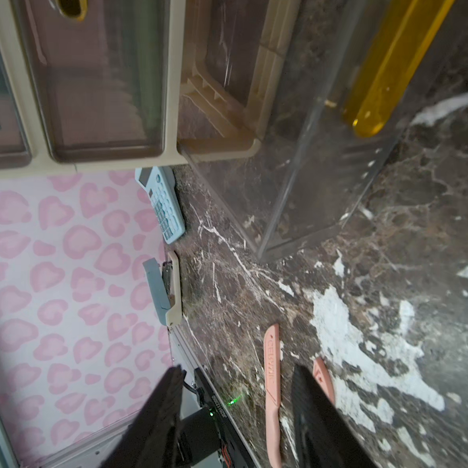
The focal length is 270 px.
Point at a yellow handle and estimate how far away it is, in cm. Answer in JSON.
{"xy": [418, 10], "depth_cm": 7.2}
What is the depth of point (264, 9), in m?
0.19
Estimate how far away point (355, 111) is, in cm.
8.8
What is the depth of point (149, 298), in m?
0.69
